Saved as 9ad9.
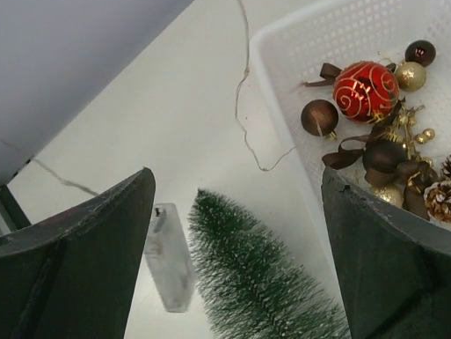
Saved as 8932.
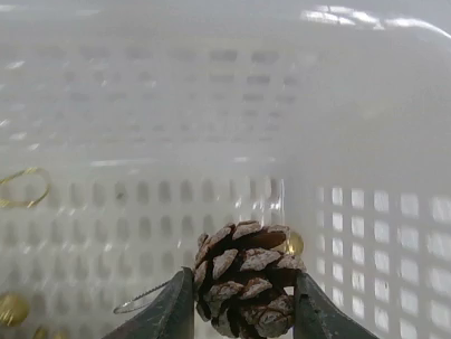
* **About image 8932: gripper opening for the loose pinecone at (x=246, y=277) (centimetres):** 3.2
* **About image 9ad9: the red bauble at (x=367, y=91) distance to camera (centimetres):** 39.1
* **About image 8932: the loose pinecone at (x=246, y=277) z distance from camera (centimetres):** 13.7
